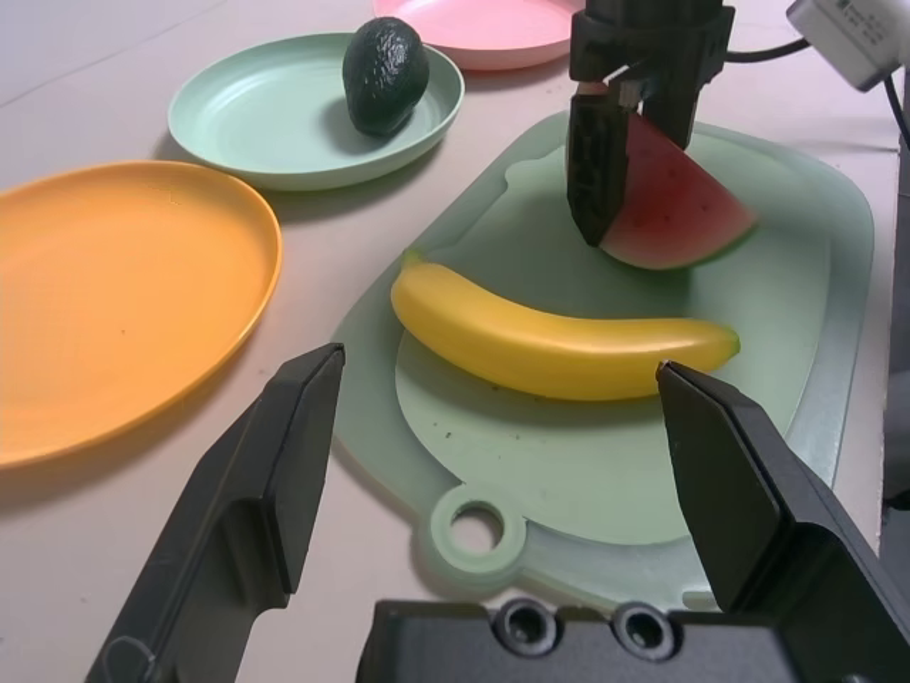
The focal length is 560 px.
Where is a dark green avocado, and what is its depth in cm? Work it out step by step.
Location: (386, 73)
Endpoints: (345, 58), (421, 97)
Apparent size = √((421 − 345)² + (97 − 58)²) = 85 px
Real size ≈ 5.3 cm
Distance = focal length × real size / apparent size = 560 × 5.3 / 85 = 34.9 cm
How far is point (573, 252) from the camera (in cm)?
29.1
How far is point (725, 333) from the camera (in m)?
0.215
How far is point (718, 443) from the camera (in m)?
0.098
